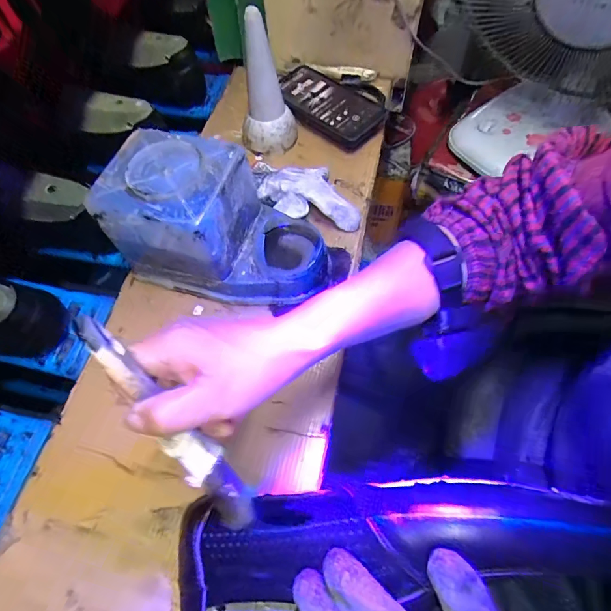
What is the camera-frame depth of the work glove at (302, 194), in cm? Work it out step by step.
Opposite edges: (255, 182), (358, 209)
Physical span across the line of sight ≈ 11.9 cm
Span in pixels = √((358 − 255)² + (209 − 182)²) = 106 px
Focal length ≈ 390 px
Depth = focal length × physical span ÷ span in pixels = 390 × 11.9 ÷ 106 = 43.8 cm
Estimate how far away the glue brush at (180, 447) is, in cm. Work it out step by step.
Opposite edges: (79, 312), (247, 526)
Physical span across the line of sight ≈ 15.4 cm
Span in pixels = √((247 − 79)² + (526 − 312)²) = 272 px
Depth = focal length × physical span ÷ span in pixels = 390 × 15.4 ÷ 272 = 22.1 cm
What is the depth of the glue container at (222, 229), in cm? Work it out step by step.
Opposite edges: (99, 227), (315, 227)
Physical span across the line of sight ≈ 20.3 cm
Span in pixels = 315 − 99 = 216 px
Depth = focal length × physical span ÷ span in pixels = 390 × 20.3 ÷ 216 = 36.7 cm
